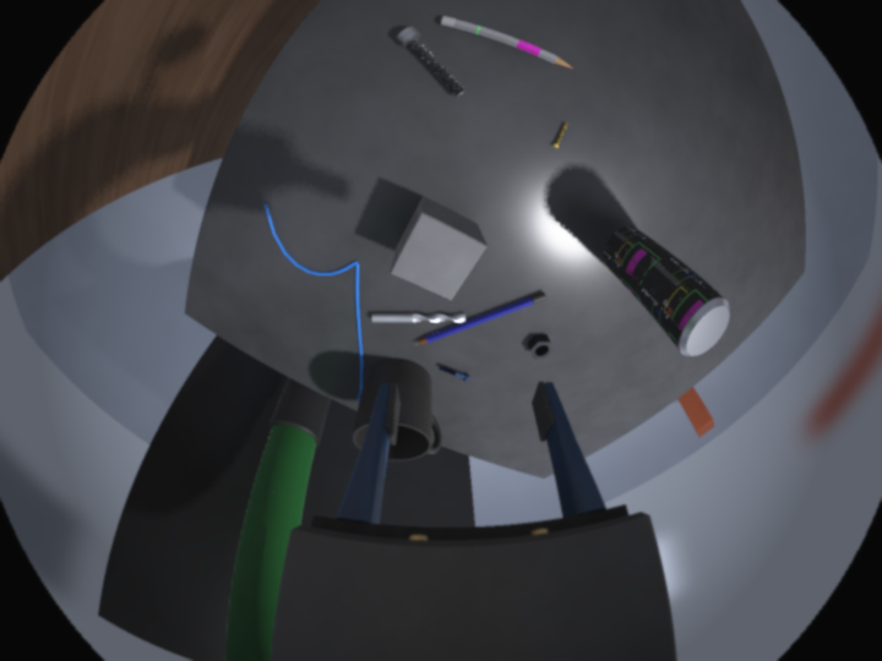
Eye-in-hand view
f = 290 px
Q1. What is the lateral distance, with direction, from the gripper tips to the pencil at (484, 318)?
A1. right 3.0 centimetres

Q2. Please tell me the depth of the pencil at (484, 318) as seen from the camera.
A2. 29.2 centimetres

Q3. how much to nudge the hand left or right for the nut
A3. right 10.5 centimetres

